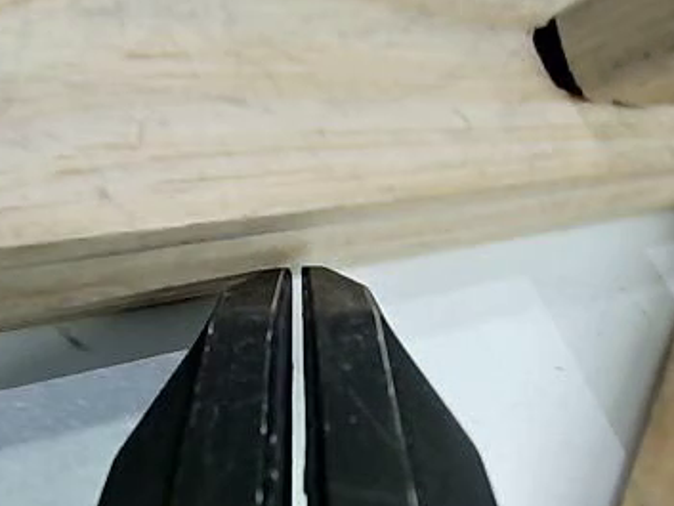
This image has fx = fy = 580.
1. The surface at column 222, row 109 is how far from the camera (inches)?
Roughly 3 inches from the viewpoint.
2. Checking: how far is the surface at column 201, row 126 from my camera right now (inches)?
Its depth is about 3 inches.
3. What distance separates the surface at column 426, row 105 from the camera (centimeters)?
It's roughly 10 centimeters from the lens.
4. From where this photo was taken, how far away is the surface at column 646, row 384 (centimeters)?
Roughly 14 centimeters.
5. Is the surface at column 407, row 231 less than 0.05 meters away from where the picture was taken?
no
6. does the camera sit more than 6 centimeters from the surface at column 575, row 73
yes
